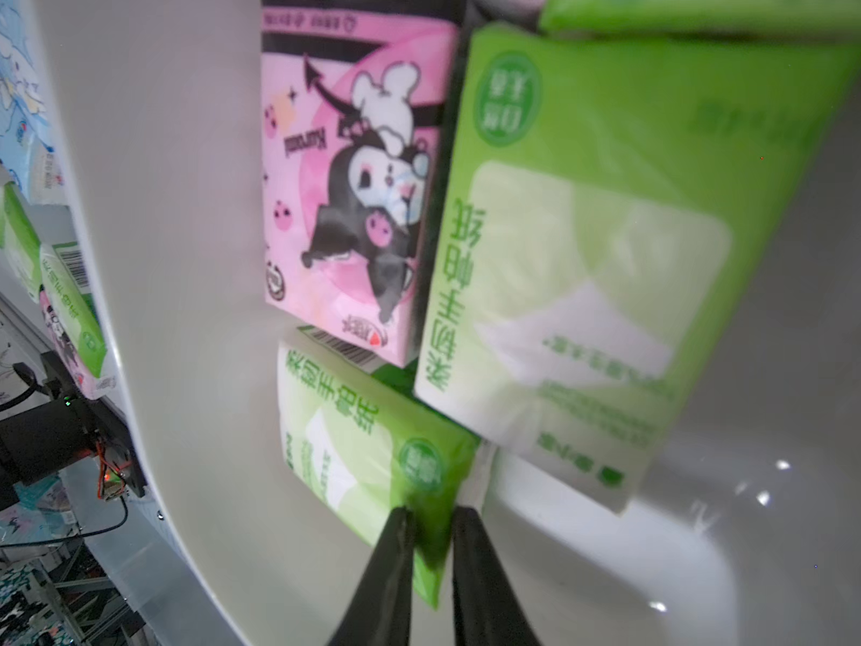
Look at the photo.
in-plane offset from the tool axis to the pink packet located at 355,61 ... left by 14 mm, up by 99 mm
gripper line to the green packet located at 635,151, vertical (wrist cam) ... up by 85 mm
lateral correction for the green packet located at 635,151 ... right by 31 mm
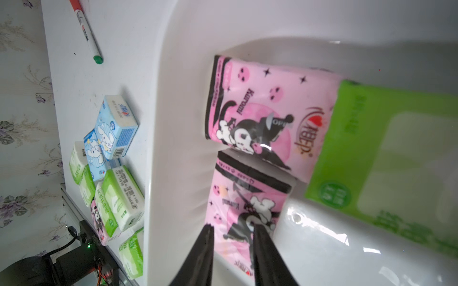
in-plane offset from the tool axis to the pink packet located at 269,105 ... right by 20 mm, up by 67 mm
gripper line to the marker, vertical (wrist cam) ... up by 148 mm
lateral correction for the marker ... left by 241 mm
